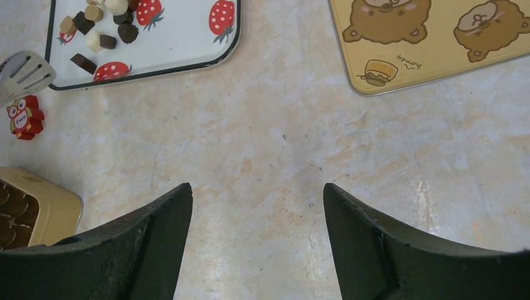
Question: Is the yellow square bear-printed lid leftward or rightward of the gripper?
Answer: Right.

Question: What lateral offset separates the white strawberry-print tray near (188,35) from the gripper's fingertips? A rough figure will do.
Answer: 10 cm to the left.

Question: The chocolate near (83,62), left of the hand or right of it?
Answer: Left.

